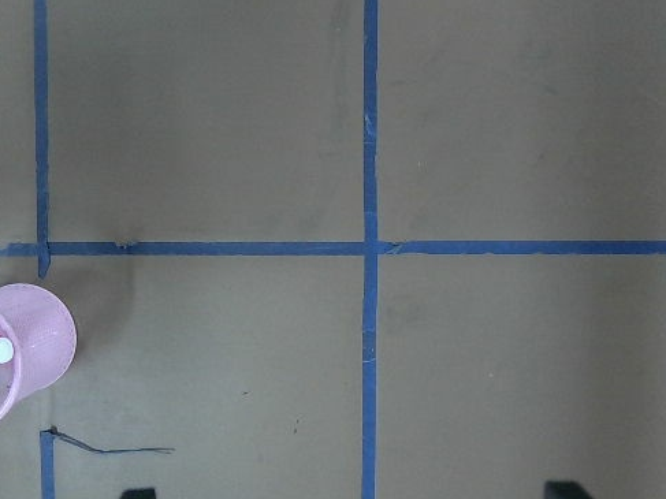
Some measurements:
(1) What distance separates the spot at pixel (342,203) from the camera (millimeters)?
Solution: 474 millimeters
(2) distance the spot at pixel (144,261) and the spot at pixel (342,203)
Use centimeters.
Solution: 16 centimeters
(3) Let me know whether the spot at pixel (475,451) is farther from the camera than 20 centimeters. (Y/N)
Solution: Y
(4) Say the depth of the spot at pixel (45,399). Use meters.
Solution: 0.47 meters
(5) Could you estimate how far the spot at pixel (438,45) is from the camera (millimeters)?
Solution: 472 millimeters
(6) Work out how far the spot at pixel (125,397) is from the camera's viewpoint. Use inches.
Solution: 19 inches
